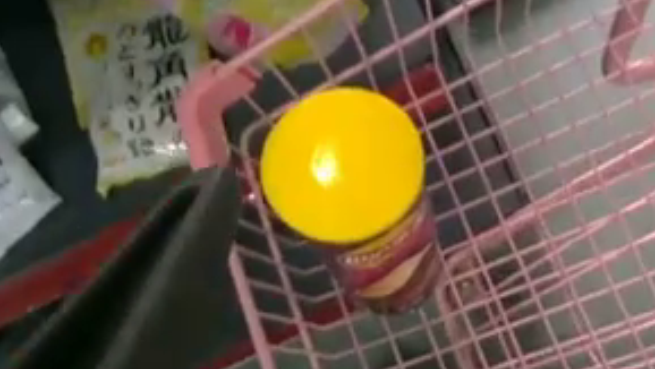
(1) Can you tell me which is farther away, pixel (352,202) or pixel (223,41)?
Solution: pixel (223,41)
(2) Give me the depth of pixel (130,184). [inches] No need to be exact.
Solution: 29in
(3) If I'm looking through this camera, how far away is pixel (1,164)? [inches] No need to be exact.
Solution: 30in
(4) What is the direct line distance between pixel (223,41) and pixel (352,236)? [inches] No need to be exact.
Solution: 15in
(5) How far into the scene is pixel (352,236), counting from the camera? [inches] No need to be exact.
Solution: 13in
